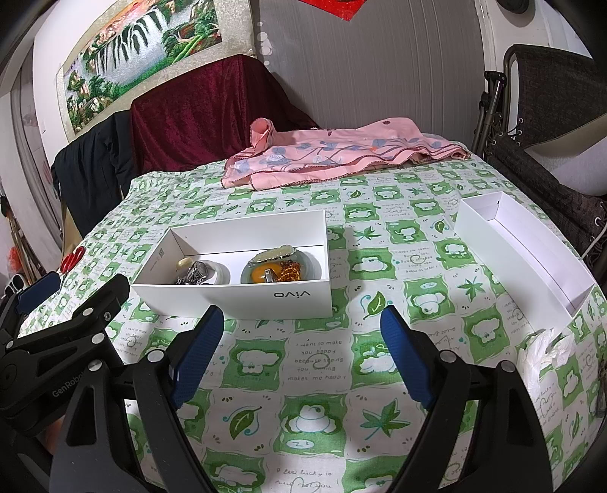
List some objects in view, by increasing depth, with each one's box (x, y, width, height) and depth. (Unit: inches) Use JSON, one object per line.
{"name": "white cardboard box", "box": [132, 210, 200, 110], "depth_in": 10.0}
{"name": "pink patterned cloth", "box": [222, 118, 247, 72], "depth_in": 17.8}
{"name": "dark red velvet cloth", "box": [131, 55, 187, 119], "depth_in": 19.7}

